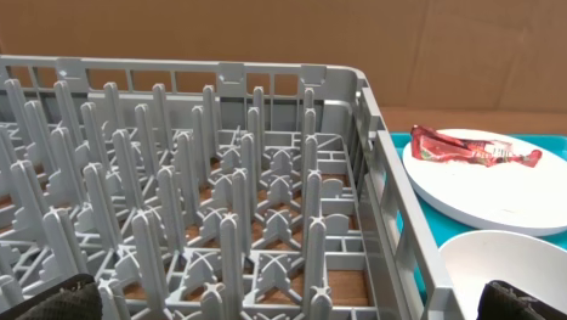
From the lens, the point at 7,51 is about 59.5 cm away.
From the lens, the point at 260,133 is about 44.8 cm away.
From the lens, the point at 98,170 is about 28.5 cm away.
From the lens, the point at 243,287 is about 26.7 cm away.
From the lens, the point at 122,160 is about 33.8 cm away.
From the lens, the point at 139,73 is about 46.6 cm away.
